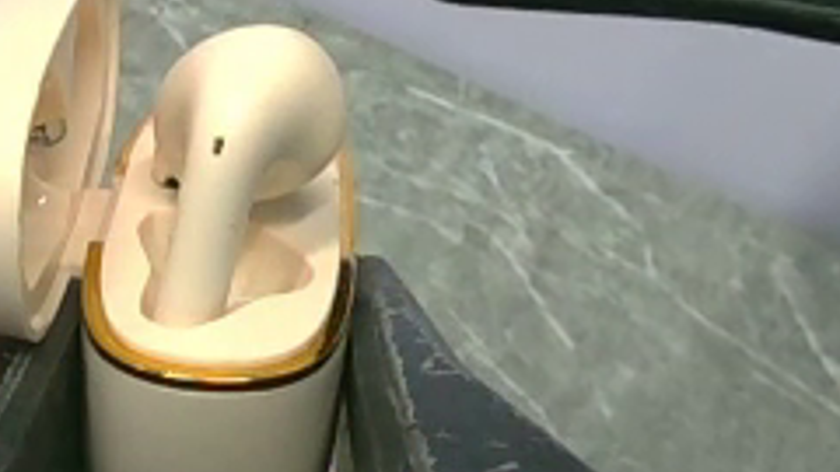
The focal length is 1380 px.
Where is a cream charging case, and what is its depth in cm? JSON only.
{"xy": [215, 410], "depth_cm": 10.6}
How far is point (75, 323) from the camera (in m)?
0.12
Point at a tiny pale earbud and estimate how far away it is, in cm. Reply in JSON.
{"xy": [257, 96], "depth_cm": 11.5}
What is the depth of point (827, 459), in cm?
57.6
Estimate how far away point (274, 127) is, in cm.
11.6
